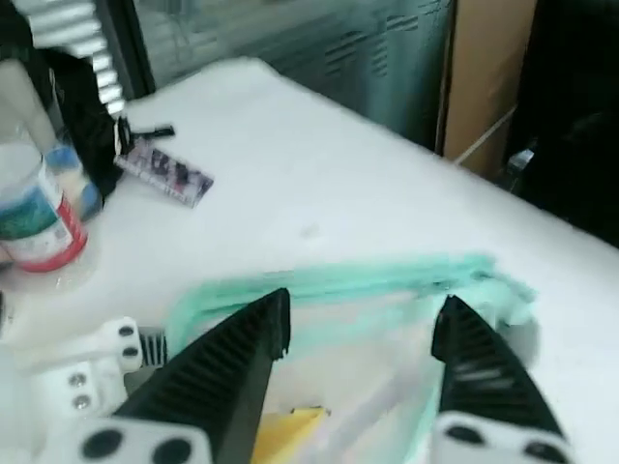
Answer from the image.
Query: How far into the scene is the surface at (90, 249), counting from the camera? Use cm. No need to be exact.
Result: 47 cm.
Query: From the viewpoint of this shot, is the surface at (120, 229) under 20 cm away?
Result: no
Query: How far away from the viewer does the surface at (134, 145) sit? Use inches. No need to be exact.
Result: The camera is 19 in from the surface at (134, 145).
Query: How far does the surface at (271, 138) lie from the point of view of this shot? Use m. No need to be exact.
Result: It's roughly 0.61 m from the lens.
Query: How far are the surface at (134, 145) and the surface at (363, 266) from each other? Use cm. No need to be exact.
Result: Around 29 cm.
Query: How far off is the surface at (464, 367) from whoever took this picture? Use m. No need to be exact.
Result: Looks like 0.10 m.
